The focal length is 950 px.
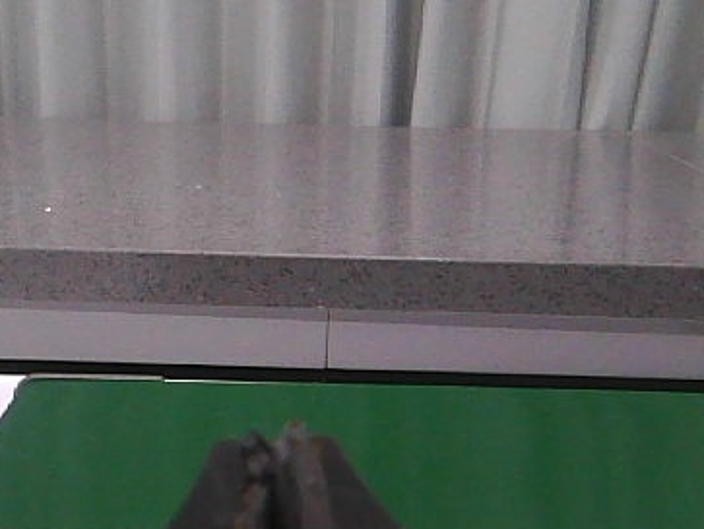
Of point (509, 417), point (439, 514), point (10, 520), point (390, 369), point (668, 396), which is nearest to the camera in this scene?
point (10, 520)

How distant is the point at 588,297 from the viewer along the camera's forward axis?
0.664 m

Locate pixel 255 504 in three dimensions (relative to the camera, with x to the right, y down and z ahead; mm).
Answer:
(-10, 25, 99)

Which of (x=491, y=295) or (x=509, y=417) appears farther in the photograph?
(x=491, y=295)

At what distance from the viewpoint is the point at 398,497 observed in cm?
40.1

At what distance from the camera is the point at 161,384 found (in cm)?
49.9

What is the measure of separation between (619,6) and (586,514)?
32.09 inches

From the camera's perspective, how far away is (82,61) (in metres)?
1.091

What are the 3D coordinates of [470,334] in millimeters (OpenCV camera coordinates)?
(83, 49, 682)

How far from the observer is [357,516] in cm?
9.5

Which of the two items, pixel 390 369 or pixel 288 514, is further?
pixel 390 369

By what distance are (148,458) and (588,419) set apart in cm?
21.7

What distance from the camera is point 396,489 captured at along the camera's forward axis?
1.334ft

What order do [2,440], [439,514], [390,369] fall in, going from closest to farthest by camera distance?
1. [439,514]
2. [2,440]
3. [390,369]

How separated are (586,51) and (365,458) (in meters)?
0.802

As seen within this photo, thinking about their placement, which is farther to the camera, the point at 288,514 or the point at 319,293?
the point at 319,293

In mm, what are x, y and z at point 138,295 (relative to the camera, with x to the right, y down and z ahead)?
(-148, 22, 651)

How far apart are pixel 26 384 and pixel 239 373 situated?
0.215 m

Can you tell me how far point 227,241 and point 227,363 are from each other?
3.50 inches

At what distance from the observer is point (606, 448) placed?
45.3 centimetres

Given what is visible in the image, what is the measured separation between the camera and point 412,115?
1.121 m

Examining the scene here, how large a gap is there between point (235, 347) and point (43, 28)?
583 mm

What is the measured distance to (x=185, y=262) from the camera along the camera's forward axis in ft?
2.113
